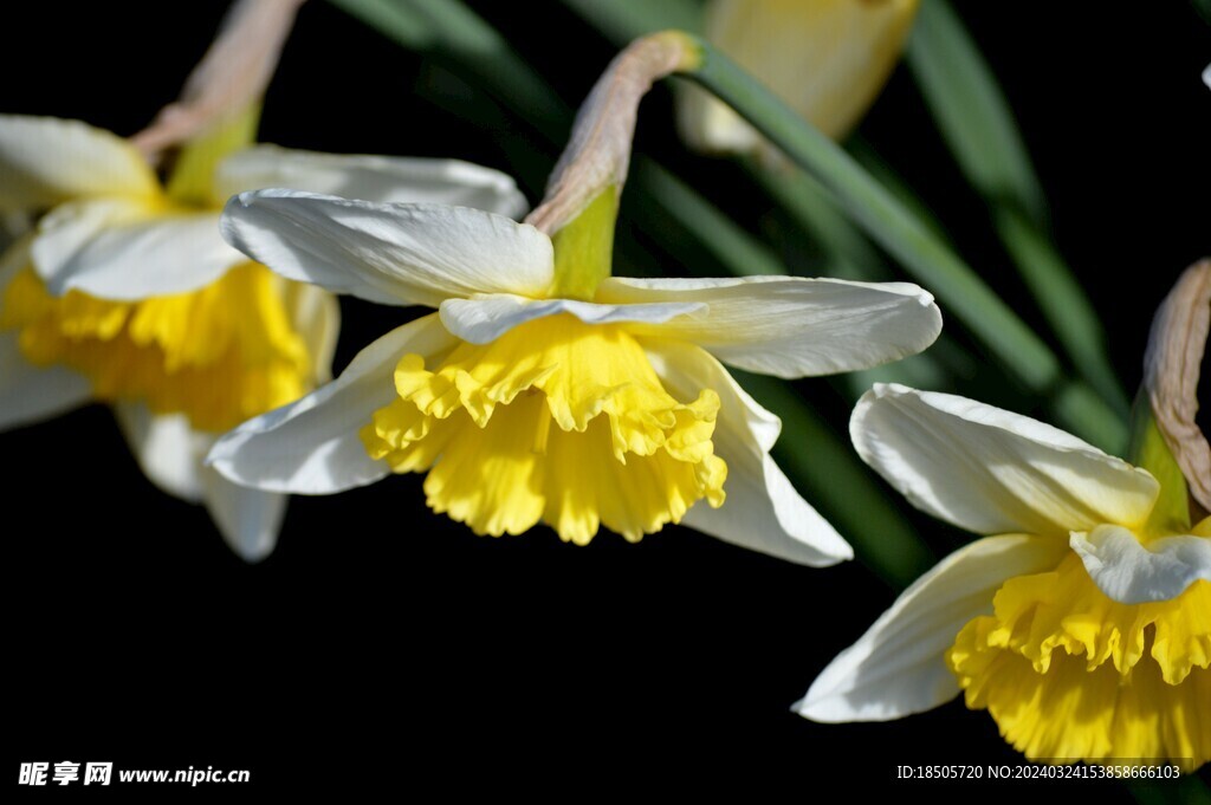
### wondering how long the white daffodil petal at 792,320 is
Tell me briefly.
It measures roughly 41 mm.

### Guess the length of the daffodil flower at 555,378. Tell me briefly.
87 mm, roughly.

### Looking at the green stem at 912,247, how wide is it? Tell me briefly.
I'd put it at 5 mm.

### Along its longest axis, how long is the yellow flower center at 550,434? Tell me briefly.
It measures roughly 44 mm.

